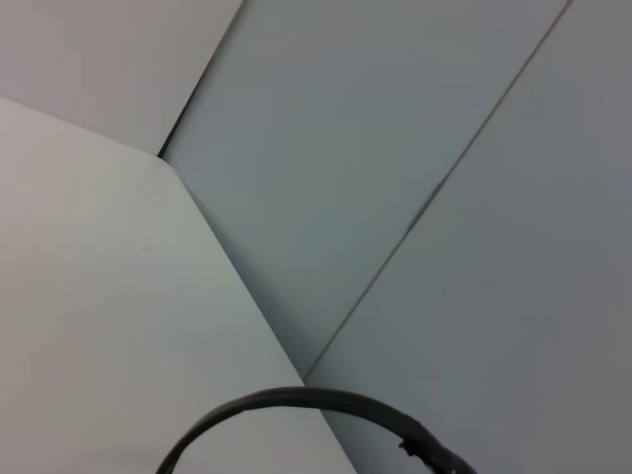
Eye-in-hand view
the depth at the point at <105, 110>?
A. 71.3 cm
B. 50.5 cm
A.
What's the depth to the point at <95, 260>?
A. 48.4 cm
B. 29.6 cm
A.
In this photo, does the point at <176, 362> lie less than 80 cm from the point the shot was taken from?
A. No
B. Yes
B.
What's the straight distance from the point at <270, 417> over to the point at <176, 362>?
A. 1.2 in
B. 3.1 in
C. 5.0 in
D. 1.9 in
B.
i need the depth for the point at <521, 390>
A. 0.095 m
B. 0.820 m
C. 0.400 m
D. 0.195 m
C.
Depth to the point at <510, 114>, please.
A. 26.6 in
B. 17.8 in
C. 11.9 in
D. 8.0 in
B.
